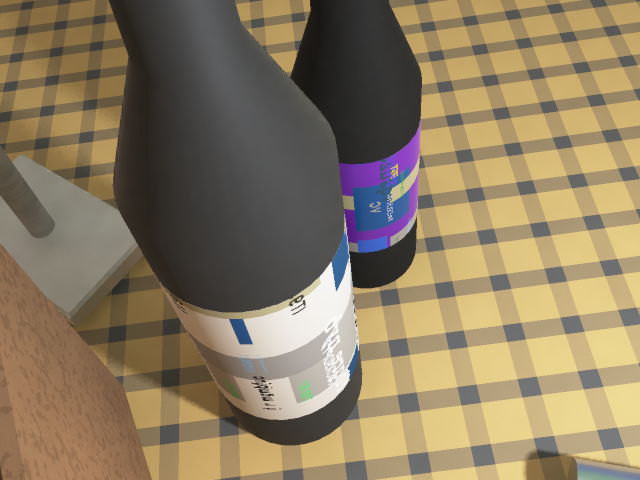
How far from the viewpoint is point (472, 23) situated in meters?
0.54

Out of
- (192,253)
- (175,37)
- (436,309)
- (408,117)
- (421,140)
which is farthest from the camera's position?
(421,140)

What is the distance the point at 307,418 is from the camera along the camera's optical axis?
0.34 m

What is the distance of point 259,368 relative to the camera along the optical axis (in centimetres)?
28.6

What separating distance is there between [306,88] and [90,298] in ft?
0.66

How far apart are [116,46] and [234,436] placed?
33.6 centimetres

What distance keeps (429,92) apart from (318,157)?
0.30m

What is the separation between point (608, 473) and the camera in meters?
0.32

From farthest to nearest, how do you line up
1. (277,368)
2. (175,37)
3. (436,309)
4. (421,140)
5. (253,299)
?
(421,140) > (436,309) > (277,368) > (253,299) > (175,37)

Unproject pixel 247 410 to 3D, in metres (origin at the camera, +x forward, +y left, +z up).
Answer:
(0.337, 0.034, -0.081)

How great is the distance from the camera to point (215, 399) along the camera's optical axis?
0.39 metres

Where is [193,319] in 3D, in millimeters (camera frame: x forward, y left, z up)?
(262, 47, -29)

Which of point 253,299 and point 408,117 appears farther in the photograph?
point 408,117

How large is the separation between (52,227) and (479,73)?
30.9 centimetres

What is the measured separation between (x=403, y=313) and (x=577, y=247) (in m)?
0.11

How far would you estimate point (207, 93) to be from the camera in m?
0.19

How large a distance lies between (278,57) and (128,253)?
0.20 metres

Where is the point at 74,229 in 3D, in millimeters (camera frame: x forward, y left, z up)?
(444, 154, 7)

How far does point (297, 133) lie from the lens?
21.2cm

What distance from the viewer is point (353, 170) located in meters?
0.33

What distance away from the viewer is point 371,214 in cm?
35.6

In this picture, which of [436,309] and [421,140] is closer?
[436,309]
